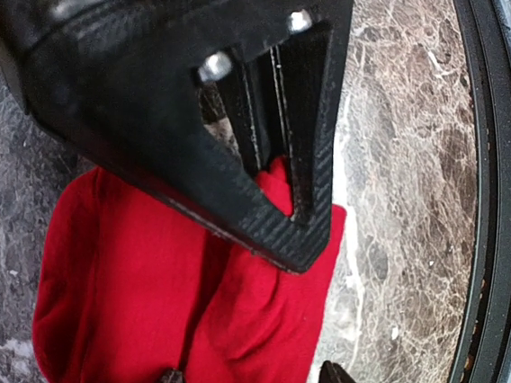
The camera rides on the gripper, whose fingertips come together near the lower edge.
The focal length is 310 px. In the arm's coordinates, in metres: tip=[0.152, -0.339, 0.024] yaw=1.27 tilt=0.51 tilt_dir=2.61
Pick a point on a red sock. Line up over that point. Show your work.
Red sock: pixel (143, 291)
Going straight down, the gripper lands at: (252, 378)
Gap right in the picture ≈ -0.034 m
Gap up in the picture ≈ 0.029 m
Picture right, in the arm's axes = (cos(yaw), sin(yaw)) = (cos(1.27), sin(1.27)) = (0.296, 0.955)
Picture up, in the arm's axes = (-sin(yaw), cos(yaw)) = (-0.955, 0.296)
Move = gap right × picture right + gap up × picture up = -0.034 × (0.296, 0.955) + 0.029 × (-0.955, 0.296) = (-0.038, -0.024) m
Goal = tip + move = (0.152, -0.339) + (-0.038, -0.024) = (0.114, -0.363) m
Length of the move = √((-0.038)² + (-0.024)²) = 0.045 m
Lined up to begin with (within 0.02 m)? 0.045 ≥ 0.02, so no
